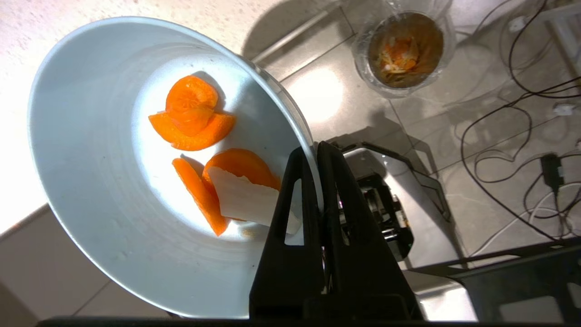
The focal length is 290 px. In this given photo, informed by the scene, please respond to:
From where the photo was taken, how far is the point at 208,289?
0.448 ft

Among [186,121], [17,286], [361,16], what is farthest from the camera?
[361,16]

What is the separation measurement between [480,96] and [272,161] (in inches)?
45.30

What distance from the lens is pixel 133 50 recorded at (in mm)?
112

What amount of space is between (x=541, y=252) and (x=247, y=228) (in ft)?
1.117

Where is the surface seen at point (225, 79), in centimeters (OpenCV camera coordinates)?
(-2.8, -3.6, 12.4)

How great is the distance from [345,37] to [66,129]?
1069 mm

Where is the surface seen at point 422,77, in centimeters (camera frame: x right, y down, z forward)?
(35.8, -23.7, 79.3)

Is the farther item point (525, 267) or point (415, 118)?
point (415, 118)

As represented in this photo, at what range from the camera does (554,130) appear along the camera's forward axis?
104.2cm

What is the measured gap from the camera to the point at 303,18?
3.463ft

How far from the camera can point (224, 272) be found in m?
0.143

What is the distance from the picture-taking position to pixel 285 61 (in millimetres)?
1110

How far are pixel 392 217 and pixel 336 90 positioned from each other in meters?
0.509

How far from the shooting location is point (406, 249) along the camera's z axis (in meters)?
1.014

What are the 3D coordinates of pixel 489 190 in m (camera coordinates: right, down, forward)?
(0.791, 0.104, 1.154)

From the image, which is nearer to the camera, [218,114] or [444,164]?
[218,114]

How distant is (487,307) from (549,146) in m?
1.056

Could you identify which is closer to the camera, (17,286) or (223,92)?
(223,92)

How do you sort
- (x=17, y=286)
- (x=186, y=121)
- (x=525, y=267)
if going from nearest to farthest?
(x=186, y=121)
(x=525, y=267)
(x=17, y=286)

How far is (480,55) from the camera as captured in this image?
99.0 centimetres

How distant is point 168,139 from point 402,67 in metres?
1.001

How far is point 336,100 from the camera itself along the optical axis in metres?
1.121
